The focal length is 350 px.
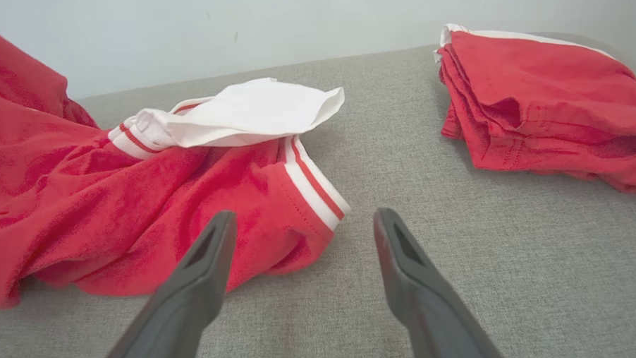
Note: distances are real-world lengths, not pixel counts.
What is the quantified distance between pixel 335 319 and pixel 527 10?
595mm

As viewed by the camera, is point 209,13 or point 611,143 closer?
point 611,143

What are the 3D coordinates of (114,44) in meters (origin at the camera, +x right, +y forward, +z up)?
(-0.334, 0.580, 0.220)

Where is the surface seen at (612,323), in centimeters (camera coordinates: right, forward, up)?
(14.3, 15.7, -7.0)

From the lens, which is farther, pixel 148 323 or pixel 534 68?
pixel 534 68

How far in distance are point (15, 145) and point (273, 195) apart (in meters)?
0.19

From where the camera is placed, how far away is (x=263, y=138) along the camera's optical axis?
0.683 feet

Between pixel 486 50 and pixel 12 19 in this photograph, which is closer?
pixel 486 50

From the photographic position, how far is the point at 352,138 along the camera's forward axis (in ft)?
0.93

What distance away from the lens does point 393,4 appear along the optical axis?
1.799 ft

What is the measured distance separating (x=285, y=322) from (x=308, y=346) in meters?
0.02

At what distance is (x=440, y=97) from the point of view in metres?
0.32

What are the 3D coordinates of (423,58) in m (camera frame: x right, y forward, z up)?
(0.118, 0.398, 0.135)

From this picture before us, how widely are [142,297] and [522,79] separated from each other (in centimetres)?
29.1

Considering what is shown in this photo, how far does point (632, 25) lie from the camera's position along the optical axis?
56.0 centimetres

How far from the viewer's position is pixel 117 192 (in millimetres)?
199

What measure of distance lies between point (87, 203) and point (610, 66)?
391 mm

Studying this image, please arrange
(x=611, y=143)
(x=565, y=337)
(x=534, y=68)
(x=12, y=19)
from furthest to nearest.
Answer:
(x=12, y=19)
(x=534, y=68)
(x=611, y=143)
(x=565, y=337)

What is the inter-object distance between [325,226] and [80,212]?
0.456 ft

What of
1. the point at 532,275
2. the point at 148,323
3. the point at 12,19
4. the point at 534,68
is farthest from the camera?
the point at 12,19

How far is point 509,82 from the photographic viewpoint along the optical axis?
24.2 cm

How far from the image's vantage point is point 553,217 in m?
0.20

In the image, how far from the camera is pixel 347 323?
0.565ft
